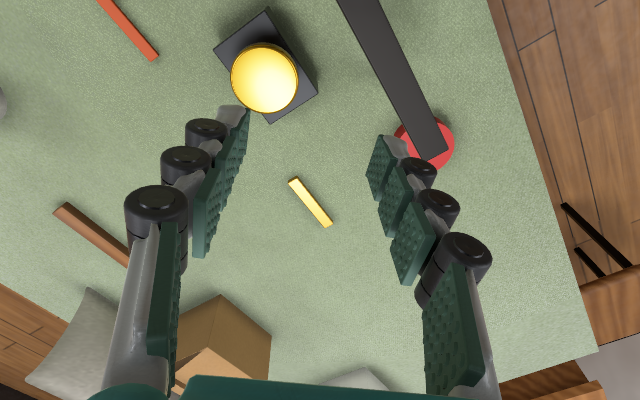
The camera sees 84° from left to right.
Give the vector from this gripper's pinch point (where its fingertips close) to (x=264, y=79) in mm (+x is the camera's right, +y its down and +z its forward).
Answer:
(-69, -141, 311)

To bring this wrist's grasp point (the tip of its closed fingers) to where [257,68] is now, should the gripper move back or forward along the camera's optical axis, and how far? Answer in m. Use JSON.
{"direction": "forward", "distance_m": 0.303}

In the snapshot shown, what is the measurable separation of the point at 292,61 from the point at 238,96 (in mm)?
86

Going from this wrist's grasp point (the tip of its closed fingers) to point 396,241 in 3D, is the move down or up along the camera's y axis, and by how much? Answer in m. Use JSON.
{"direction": "down", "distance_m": 0.031}

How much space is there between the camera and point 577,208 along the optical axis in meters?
1.798

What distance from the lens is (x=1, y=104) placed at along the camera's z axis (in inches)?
21.84

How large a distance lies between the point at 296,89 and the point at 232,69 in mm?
85

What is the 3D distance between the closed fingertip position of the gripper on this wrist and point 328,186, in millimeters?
525

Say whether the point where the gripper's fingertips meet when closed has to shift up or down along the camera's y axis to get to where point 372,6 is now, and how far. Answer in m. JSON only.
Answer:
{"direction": "up", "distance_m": 0.146}

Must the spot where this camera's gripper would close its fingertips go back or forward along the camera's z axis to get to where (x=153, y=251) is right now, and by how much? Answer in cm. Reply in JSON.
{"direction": "back", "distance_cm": 7.3}

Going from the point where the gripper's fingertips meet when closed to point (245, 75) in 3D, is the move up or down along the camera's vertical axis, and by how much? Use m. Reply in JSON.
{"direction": "up", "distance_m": 0.145}

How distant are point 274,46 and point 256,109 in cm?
8.5

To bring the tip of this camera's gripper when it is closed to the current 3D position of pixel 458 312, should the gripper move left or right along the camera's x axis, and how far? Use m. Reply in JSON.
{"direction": "right", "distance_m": 0.035}

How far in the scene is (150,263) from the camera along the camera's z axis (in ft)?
0.240

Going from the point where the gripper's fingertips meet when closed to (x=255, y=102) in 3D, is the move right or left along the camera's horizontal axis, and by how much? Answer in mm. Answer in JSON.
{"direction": "left", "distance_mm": 83}

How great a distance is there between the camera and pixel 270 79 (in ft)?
1.509

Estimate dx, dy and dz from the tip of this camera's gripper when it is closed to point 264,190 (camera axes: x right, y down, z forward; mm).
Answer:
(-102, -2, 525)

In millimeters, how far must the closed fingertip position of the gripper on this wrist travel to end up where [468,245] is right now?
72

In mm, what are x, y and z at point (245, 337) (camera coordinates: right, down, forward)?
(-175, 323, 831)

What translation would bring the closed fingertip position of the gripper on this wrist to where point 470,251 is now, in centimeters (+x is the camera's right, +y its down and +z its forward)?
(4.5, 3.0, -5.0)
